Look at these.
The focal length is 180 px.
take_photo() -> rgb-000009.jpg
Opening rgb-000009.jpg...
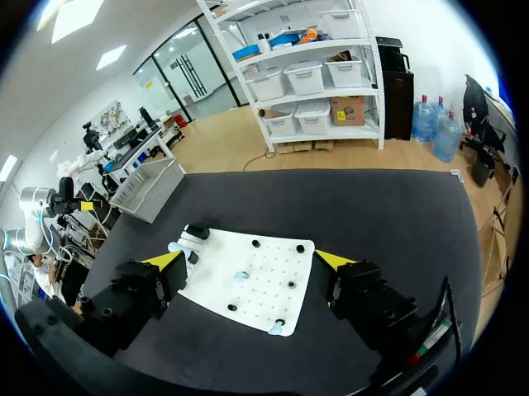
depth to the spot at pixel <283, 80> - 124 cm
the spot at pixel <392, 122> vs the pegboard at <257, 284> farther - the spot at pixel <392, 122>
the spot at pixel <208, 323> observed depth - 23 cm
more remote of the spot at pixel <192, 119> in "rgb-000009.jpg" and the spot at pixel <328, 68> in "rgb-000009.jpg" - the spot at pixel <192, 119> in "rgb-000009.jpg"
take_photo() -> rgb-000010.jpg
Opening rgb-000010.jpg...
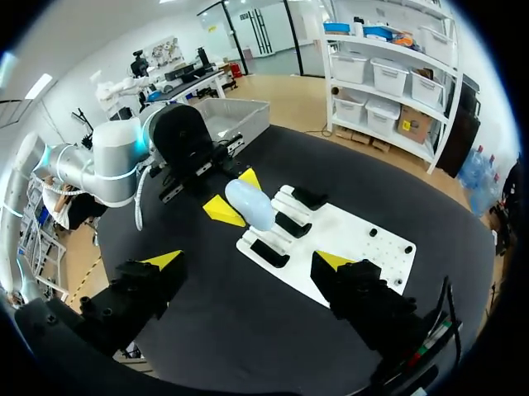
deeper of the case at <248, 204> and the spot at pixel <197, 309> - the spot at pixel <197, 309>
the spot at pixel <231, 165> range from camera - 20 cm
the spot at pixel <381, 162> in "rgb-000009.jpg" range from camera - 118 cm
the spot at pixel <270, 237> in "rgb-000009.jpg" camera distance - 30 cm
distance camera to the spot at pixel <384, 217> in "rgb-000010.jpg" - 26 cm
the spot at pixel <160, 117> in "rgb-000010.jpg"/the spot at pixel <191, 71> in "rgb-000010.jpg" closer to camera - the spot at pixel <160, 117> in "rgb-000010.jpg"
